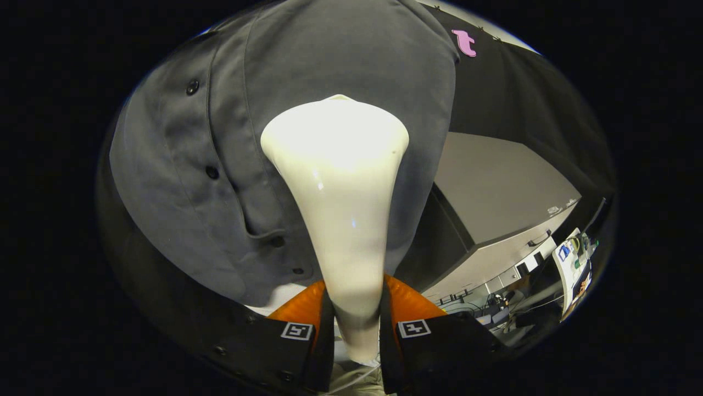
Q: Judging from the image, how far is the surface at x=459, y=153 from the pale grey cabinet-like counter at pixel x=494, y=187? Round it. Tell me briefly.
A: Best guess: 5 inches.
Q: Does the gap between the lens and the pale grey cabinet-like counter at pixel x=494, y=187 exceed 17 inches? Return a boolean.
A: False
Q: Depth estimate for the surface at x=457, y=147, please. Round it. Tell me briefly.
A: 12 inches from the camera.
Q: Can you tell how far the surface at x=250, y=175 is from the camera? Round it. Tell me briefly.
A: Close to 6 inches.
